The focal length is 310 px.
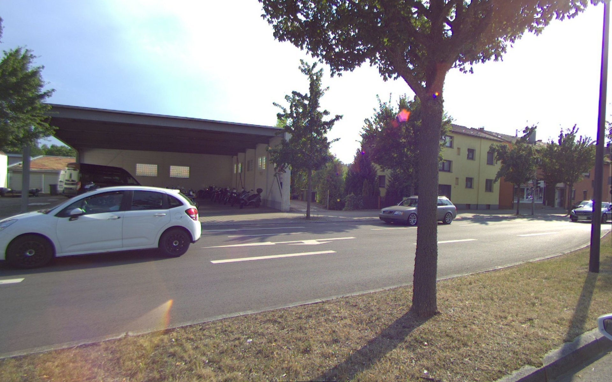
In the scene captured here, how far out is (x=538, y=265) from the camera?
19.7ft

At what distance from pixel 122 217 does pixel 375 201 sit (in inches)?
838

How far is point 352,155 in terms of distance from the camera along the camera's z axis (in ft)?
101

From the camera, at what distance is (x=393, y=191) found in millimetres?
26649

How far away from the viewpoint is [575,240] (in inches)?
409

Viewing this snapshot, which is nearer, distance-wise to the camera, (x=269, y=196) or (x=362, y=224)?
(x=362, y=224)

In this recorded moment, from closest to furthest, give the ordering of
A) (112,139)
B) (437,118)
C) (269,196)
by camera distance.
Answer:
(437,118) < (269,196) < (112,139)

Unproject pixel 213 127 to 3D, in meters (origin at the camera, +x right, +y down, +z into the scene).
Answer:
(-5.43, -3.60, 17.96)

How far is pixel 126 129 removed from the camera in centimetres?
1918

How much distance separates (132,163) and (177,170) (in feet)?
14.7

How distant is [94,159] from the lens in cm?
3168

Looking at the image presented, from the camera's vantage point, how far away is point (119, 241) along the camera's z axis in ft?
21.1

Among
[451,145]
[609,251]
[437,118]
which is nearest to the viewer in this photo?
[437,118]

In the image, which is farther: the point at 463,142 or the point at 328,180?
the point at 463,142

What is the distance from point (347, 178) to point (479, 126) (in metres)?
21.2

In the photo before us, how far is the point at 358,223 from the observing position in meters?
14.4

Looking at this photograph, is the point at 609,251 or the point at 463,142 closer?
the point at 609,251

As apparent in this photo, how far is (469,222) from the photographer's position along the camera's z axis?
54.1 feet

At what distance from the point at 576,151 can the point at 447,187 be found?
13798 millimetres

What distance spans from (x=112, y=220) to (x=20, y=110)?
29.4 ft

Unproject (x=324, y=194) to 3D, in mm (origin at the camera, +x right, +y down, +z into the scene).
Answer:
(1335, 50, 26272)

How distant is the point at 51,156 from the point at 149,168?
14477 mm

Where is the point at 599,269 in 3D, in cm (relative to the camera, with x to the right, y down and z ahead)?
(523, 132, 565)
